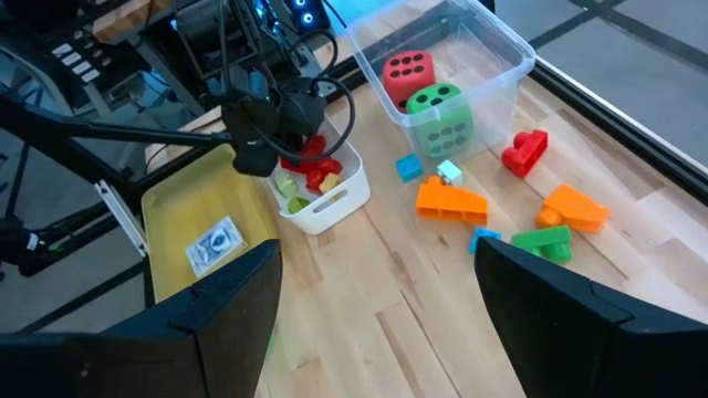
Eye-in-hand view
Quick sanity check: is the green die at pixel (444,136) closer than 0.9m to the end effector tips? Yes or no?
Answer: Yes.
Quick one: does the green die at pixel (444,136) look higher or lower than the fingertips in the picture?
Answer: Higher.
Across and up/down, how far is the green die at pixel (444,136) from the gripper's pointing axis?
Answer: Right by 0.110m, down by 0.036m.
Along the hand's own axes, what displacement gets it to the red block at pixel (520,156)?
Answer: Right by 0.219m, down by 0.064m, forward by 0.382m.
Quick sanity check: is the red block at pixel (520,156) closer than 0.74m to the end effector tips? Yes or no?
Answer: Yes.
